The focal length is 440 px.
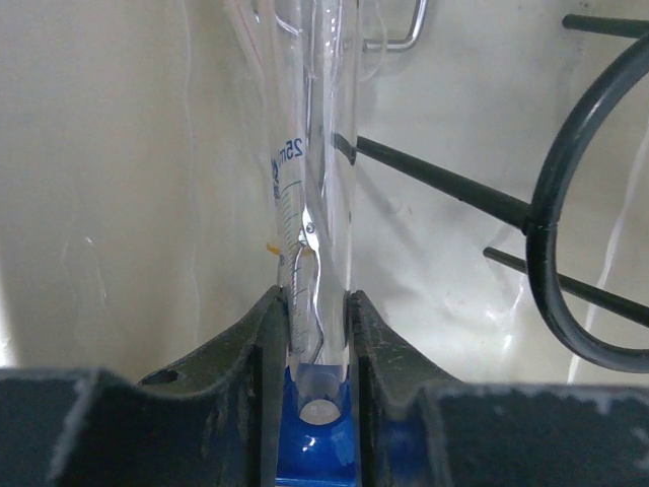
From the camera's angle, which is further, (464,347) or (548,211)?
(464,347)

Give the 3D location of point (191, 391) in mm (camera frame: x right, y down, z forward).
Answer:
(-20, 23, 67)

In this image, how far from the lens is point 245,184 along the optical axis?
18.7cm

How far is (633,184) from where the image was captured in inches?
7.05

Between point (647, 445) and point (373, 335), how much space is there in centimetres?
7.1

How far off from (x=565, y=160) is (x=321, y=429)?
0.090 meters

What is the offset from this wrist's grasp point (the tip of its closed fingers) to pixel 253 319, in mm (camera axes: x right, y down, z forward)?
(-17, 1, -37)

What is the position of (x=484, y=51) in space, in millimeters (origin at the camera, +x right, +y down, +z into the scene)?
(71, -85, 192)

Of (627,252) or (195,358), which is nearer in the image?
(195,358)

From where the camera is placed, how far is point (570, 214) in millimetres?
212

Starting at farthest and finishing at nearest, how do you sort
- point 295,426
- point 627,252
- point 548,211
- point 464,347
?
point 464,347 > point 627,252 > point 295,426 > point 548,211

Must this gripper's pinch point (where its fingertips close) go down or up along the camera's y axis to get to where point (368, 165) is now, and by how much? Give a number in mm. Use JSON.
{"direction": "up", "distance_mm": 54}

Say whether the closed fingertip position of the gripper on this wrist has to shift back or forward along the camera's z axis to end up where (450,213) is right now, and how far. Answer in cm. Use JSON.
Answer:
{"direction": "forward", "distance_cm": 6.8}

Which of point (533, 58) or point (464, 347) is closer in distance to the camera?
point (533, 58)

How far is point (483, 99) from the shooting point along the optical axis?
200 millimetres

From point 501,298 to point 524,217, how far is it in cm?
16.5

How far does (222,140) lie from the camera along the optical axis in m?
0.181

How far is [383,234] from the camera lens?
21.6cm

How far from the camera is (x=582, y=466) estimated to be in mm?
30

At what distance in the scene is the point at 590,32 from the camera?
0.634ft

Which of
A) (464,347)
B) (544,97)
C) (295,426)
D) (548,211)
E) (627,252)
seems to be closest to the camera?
(548,211)

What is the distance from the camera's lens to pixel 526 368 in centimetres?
24.0

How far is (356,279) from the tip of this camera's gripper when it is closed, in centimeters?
7.5

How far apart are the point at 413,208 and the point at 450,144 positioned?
3.5 centimetres

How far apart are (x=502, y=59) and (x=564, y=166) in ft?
0.454

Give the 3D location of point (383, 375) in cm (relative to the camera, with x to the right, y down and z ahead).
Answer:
(1.1, 2.3, 7.7)

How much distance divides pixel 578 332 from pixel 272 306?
0.076m
